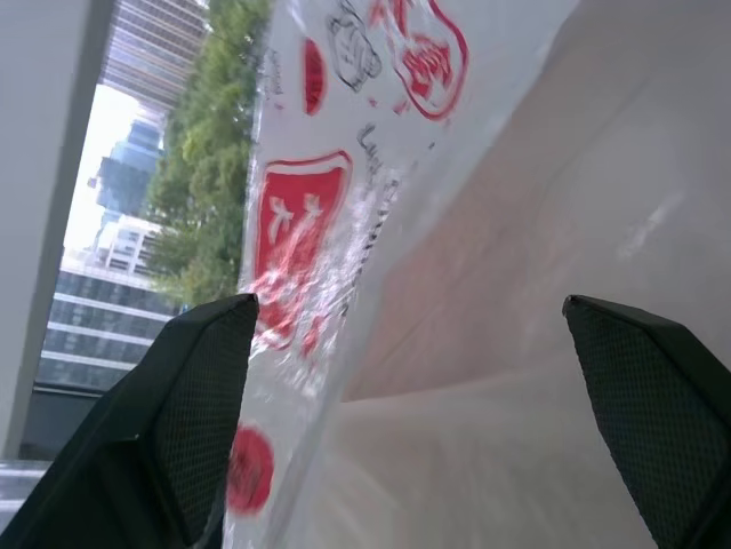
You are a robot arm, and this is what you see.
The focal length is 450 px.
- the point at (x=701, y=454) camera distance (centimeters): 7
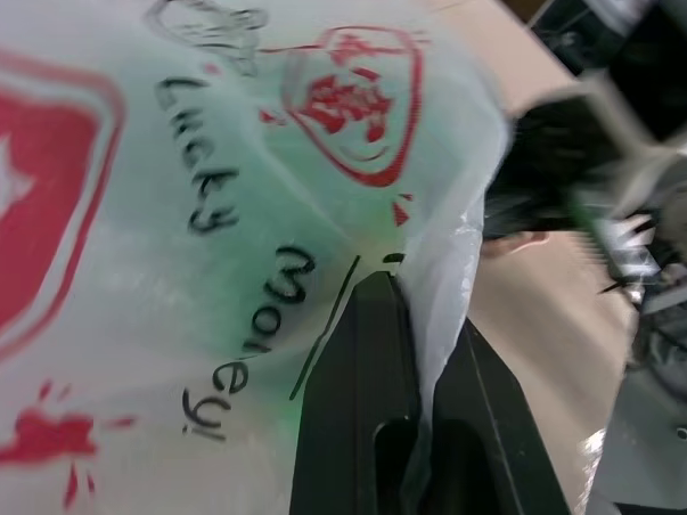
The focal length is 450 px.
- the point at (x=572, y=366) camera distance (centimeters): 35
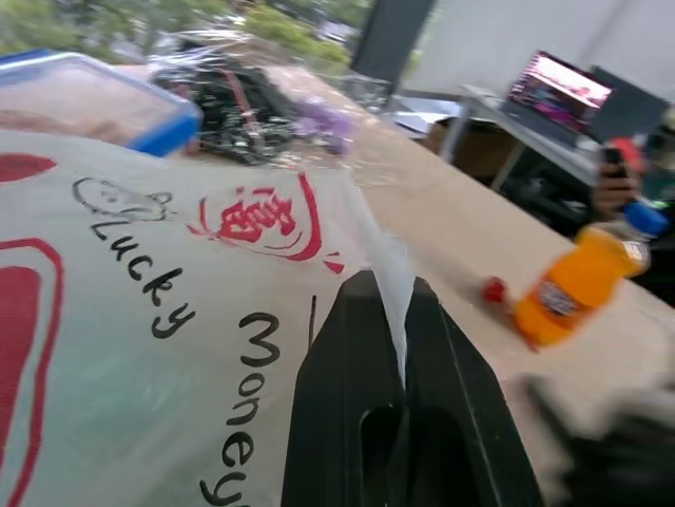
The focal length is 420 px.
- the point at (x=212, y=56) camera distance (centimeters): 48
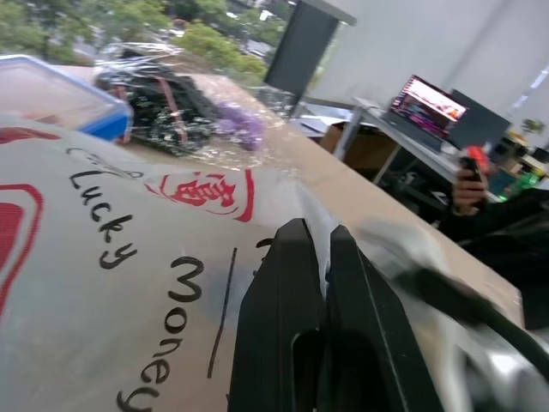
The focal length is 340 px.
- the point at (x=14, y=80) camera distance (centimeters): 32
